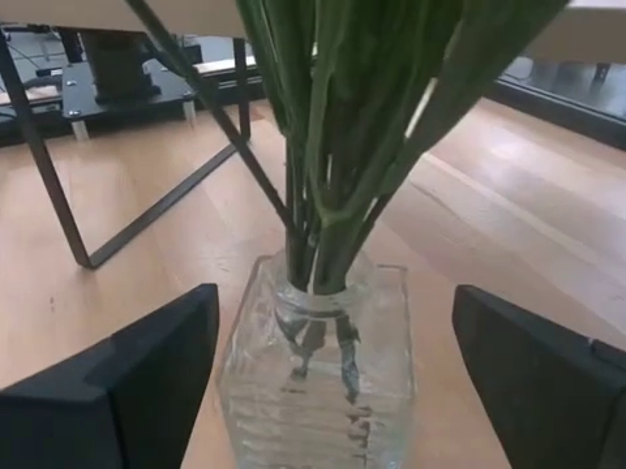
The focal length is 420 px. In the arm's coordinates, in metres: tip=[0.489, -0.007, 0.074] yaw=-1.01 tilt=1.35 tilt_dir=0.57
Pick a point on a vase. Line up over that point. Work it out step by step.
Vase: at (317, 386)
Going straight down, the gripper lands at: (343, 306)
Error right in the image ≈ -0.008 m
Error up in the image ≈ -0.010 m
Image right, in the arm's axes = (cos(yaw), sin(yaw)) = (cos(-1.01), sin(-1.01)) = (0.532, -0.847)
Image up, in the arm's axes = (-sin(yaw), cos(yaw)) = (0.847, 0.532)
Move = error right · image right + error up · image up = -0.008 · (0.532, -0.847) + (-0.010) · (0.847, 0.532) = (-0.013, 0.001) m
Target = tip + move = (0.489, -0.007) + (-0.013, 0.001) = (0.476, -0.006) m
Distance to move = √((-0.013)² + 0.001²) = 0.013 m
Lined up before moving (within 0.02 m)? 0.013 < 0.02, so yes
